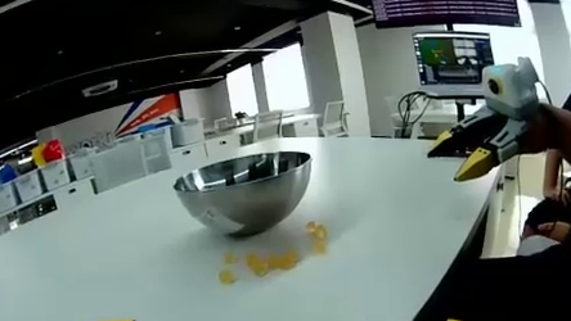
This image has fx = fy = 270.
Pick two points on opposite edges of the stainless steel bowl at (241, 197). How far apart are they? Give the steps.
Real size ≈ 15.9 cm
Edges: (186, 207), (308, 183)
Apparent size = sqrt((308 - 186)^2 + (207 - 183)^2) = 124 px
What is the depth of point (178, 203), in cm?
59.7
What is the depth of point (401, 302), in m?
0.205
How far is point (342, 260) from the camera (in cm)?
28.4
